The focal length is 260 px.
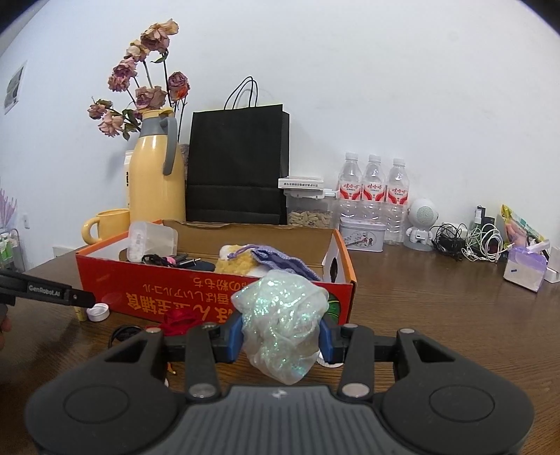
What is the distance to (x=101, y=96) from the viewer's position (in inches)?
28.25

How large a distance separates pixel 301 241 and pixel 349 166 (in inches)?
12.45

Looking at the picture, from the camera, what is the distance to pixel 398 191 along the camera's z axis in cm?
59.9

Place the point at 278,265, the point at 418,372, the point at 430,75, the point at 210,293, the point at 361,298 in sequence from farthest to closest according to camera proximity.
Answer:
the point at 430,75
the point at 361,298
the point at 278,265
the point at 210,293
the point at 418,372

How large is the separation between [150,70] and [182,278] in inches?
33.92

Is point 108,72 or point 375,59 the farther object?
point 108,72

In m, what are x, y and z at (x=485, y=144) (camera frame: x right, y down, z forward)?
(0.606, -0.319, 0.543)

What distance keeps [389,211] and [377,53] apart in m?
0.463

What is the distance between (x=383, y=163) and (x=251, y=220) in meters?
0.381

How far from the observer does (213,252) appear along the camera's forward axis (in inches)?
18.62

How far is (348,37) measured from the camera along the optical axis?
53.7cm

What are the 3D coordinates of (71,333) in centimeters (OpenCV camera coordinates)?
(-23.8, 9.2, 21.4)

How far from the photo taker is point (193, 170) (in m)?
0.628

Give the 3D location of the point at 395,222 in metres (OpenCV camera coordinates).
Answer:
(0.296, -0.077, 0.628)

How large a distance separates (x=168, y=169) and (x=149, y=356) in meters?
0.512

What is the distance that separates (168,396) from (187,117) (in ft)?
2.712

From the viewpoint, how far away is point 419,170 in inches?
24.33

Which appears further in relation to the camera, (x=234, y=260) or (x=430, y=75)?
(x=430, y=75)

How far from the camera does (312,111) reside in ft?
2.068

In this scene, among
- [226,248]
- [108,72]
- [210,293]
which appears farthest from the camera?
[108,72]

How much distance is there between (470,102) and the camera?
51.6cm

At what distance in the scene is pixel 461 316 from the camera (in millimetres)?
292

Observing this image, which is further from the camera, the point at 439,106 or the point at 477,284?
the point at 439,106
